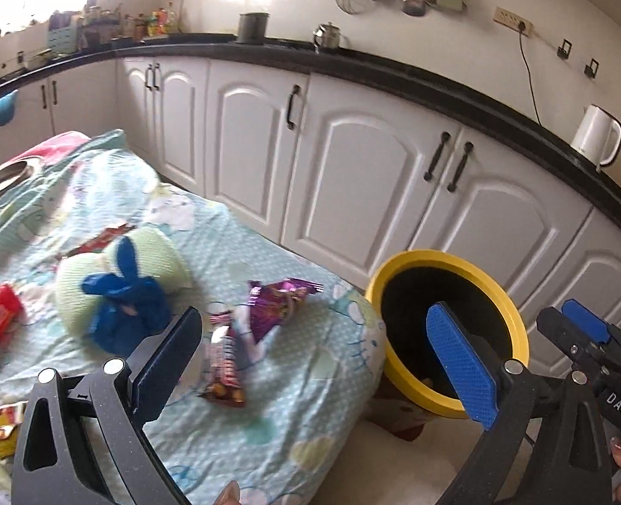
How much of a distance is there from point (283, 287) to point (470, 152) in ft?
1.736

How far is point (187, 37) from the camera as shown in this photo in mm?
842

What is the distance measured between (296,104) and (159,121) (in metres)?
0.747

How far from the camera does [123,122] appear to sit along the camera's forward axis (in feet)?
3.877

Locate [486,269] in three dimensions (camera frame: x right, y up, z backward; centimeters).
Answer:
(47.0, -5.2, -63.5)

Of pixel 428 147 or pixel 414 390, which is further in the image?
pixel 428 147

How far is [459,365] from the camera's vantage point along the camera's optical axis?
0.267 feet

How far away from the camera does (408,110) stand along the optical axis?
1.775 ft

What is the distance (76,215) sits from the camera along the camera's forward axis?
0.856ft

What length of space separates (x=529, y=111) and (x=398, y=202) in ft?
2.494

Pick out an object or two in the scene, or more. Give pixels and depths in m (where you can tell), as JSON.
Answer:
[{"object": "white kettle", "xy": [596, 134]}, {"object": "pale blue patterned sheet", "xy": [266, 398], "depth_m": 0.181}, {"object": "light green cushion", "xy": [149, 257], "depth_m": 0.214}, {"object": "black counter", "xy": [401, 69]}, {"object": "purple wrapper", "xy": [277, 303], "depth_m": 0.219}, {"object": "brown-and-pink snack packet", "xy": [223, 366], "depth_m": 0.178}]

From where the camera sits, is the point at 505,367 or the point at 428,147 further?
the point at 428,147

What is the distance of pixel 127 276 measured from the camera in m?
0.176

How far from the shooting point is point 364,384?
0.211 meters

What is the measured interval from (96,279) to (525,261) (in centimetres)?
81.5

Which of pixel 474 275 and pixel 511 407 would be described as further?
pixel 474 275

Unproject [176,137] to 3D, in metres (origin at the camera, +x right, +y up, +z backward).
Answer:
(-0.572, 0.477, -1.003)

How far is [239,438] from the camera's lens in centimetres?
15.3
